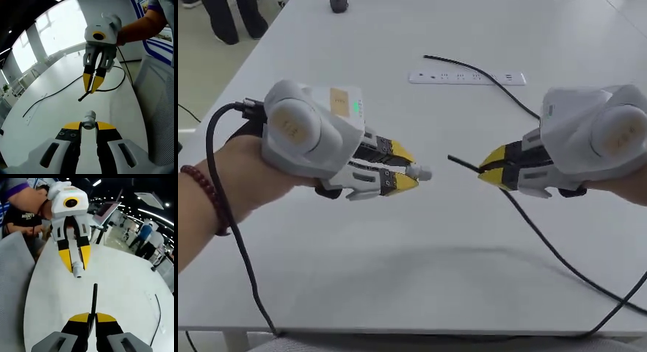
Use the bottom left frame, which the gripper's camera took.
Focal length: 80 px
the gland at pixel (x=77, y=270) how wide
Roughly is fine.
about 0.02 meters
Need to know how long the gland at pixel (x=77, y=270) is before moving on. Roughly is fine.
about 0.03 meters
